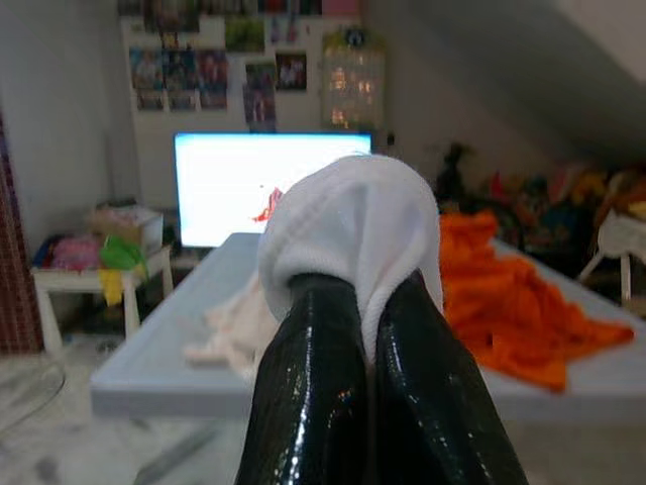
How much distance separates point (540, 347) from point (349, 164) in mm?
538

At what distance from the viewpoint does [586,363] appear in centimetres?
52.1

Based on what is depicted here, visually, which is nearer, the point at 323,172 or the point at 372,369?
the point at 372,369

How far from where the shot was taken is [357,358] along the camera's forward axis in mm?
62

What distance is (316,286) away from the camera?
0.07 meters

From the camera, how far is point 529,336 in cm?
54.4

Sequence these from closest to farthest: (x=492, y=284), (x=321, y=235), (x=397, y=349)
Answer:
(x=397, y=349) → (x=321, y=235) → (x=492, y=284)

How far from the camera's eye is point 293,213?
0.295 ft

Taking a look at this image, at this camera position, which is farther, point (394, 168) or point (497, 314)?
point (497, 314)

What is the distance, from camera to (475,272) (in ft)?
1.86

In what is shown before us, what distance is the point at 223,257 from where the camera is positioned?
3.207ft

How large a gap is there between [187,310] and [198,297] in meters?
0.06

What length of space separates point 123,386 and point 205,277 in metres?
0.39

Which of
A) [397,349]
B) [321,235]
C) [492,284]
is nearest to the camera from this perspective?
[397,349]

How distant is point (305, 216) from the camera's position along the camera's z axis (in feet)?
0.29

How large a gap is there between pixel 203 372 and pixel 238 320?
0.244 feet

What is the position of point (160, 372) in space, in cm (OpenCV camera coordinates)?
(-20.4, 16.2, 50.5)

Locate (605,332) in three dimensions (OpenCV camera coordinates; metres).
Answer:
(0.399, 0.132, 0.583)

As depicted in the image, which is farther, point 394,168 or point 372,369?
point 394,168

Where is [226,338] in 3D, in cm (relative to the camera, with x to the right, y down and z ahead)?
(-12.7, 12.5, 52.3)

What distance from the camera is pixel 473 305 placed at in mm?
544

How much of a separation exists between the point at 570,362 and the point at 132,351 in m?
0.58

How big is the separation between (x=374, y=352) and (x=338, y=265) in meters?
0.02
